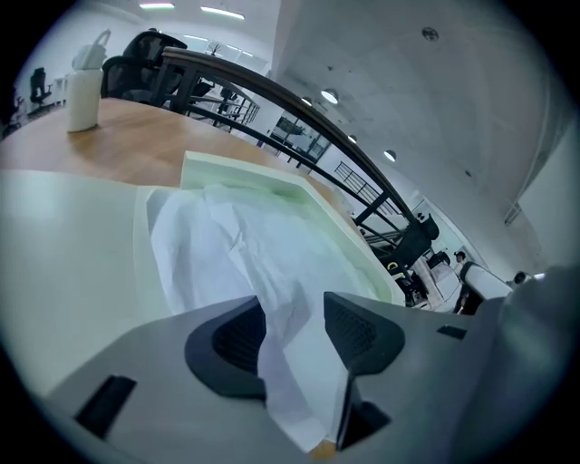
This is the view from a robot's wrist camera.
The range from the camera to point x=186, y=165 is 132 millimetres.
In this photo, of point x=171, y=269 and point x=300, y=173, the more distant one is point x=300, y=173.
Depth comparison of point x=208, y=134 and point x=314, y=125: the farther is point x=314, y=125.
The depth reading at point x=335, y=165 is 6955 millimetres.
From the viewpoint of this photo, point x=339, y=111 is 4340 millimetres away.
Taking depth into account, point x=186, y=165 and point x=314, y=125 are 634 millimetres apart.
